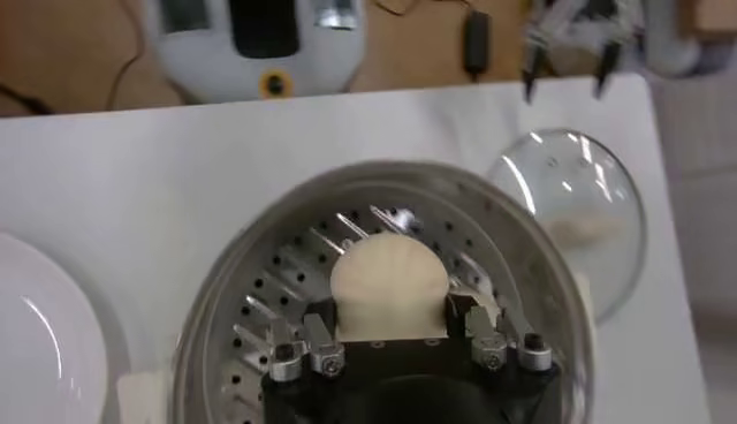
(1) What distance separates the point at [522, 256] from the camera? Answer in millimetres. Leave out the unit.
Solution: 332
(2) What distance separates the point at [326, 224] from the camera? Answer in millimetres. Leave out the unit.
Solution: 319
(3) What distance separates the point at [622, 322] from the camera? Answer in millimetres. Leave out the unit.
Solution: 565
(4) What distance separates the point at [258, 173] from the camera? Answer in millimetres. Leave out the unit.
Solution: 454
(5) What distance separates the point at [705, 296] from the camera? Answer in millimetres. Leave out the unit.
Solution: 833
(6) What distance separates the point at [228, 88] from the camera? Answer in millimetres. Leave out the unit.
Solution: 901
